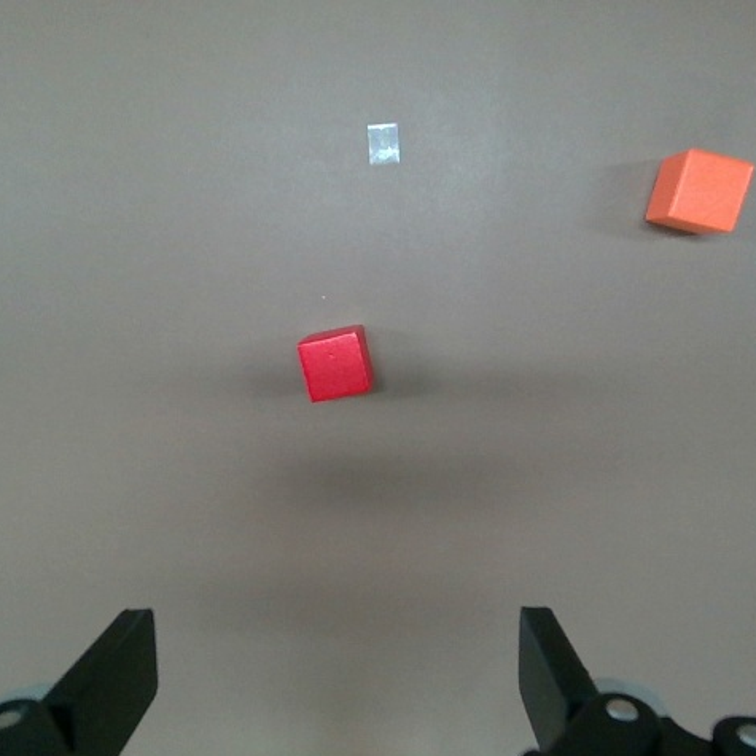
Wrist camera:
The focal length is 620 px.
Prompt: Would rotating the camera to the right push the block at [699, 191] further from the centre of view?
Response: no

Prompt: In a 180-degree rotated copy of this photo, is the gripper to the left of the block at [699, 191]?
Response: no

